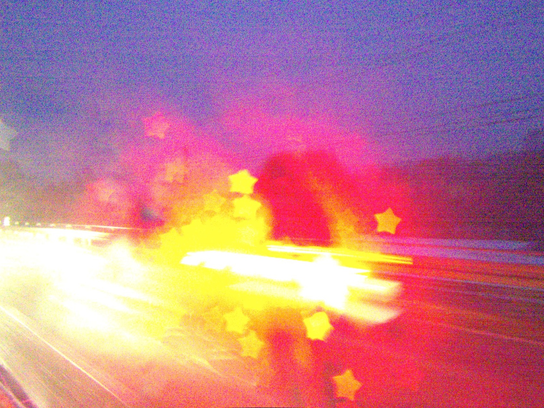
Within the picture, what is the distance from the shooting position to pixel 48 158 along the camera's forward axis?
3.15 metres

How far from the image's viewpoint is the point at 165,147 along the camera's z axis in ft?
9.35

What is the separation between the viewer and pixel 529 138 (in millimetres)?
38947

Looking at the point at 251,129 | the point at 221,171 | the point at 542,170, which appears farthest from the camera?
the point at 542,170

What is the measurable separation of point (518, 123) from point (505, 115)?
0.28 m

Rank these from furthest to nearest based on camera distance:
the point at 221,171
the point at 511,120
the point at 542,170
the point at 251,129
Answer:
the point at 542,170 → the point at 511,120 → the point at 221,171 → the point at 251,129

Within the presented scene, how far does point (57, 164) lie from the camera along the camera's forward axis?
3.37 meters

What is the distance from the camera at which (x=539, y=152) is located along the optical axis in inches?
1511

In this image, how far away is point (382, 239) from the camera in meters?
2.15

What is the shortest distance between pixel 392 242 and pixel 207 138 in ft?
5.09

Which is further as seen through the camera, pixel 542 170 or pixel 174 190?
pixel 542 170

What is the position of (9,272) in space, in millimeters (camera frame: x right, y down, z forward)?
(-6500, 1634, 8291)

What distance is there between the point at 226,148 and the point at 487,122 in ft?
21.7

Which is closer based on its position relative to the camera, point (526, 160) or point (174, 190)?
point (174, 190)

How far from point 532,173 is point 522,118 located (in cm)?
3939

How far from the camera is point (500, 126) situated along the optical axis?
691 cm

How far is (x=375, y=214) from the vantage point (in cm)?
231

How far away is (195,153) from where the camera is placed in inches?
114

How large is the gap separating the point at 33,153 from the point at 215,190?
66.5 inches

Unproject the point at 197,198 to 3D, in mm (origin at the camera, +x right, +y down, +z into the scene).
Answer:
(-739, -53, 3357)

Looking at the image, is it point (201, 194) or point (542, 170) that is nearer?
point (201, 194)

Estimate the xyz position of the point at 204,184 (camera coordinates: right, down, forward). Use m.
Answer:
(-0.65, -0.18, 3.22)

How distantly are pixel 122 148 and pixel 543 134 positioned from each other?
4925 centimetres
